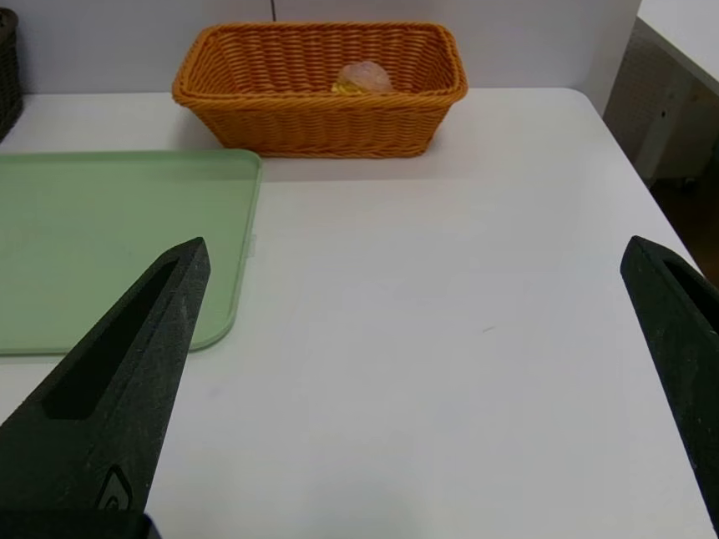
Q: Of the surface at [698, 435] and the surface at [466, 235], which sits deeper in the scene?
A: I'd go with the surface at [466, 235].
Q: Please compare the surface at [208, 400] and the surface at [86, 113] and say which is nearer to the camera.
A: The nearer one is the surface at [208, 400].
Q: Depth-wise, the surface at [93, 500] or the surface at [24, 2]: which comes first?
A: The surface at [93, 500], it seems.
